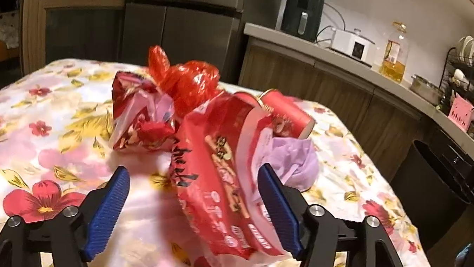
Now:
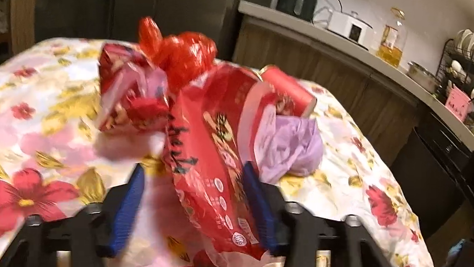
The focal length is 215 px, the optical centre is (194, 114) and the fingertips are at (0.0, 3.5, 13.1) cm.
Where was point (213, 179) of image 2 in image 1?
[211, 192]
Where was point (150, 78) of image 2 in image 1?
[158, 103]
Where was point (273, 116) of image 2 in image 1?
[270, 138]
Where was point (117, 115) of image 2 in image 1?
[129, 136]
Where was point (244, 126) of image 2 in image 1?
[242, 147]
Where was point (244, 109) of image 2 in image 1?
[242, 132]
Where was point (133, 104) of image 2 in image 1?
[143, 127]
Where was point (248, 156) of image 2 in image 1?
[245, 173]
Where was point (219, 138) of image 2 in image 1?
[218, 158]
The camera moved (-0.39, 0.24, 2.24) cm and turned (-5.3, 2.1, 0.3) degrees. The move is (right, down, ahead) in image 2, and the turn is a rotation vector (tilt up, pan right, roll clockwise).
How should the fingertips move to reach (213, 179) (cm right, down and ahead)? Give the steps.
Match in image 1: (211, 192)
Lens distortion: small
Corrected for the turn = (211, 192) rotated by (5.3, -2.1, -0.3) degrees = (203, 170)
Shift in x = 203 - 213 = -10 px
Pixels from centre = 203 - 194 = 9 px
Depth = (focal length × move right - pixels from centre × move ahead) / shift = (215 × (-0.39) - 9 × 2.24) / (-10) = (-83.85 - 20.16) / (-10) = -104.01 / (-10) = 10.4 cm
Right of the camera ≈ 1.0 cm
Down from the camera ≈ 3.3 cm
From the fingertips = (right, down, depth) - fingertips = (1.0, 3.3, 10.4) - (0.0, 3.5, 13.1) = (1.0, -0.2, -2.7) cm
Would closing now pinch that exact spot? maybe
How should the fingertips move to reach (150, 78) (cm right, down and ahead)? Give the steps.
Match in image 1: (158, 103)
Lens distortion: small
Corrected for the turn = (158, 103) rotated by (5.3, -2.1, -0.3) degrees = (149, 83)
Shift in y = 83 - 78 = 5 px, too small to triangulate
Estimated depth ≈ 18.4 cm
Right of the camera ≈ -3.9 cm
Down from the camera ≈ -3.2 cm
From the fingertips = (right, down, depth) - fingertips = (-3.9, -3.2, 18.4) - (0.0, 3.5, 13.1) = (-3.9, -6.7, 5.3) cm
Would closing now pinch that exact spot? no
